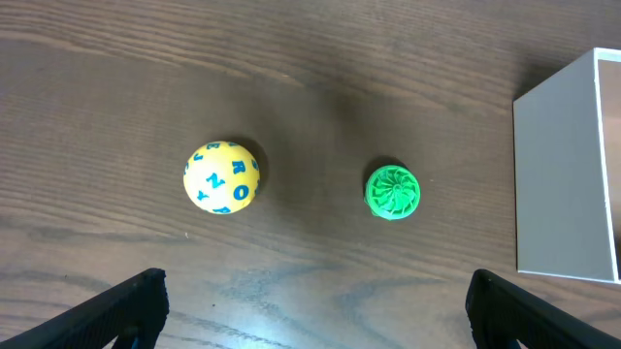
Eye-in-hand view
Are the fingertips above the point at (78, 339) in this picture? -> yes
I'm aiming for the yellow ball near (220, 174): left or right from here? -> left
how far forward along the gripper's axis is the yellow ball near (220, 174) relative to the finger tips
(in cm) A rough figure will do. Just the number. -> 16
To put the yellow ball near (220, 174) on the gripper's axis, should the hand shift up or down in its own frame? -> down
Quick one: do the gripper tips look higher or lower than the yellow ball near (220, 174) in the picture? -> lower
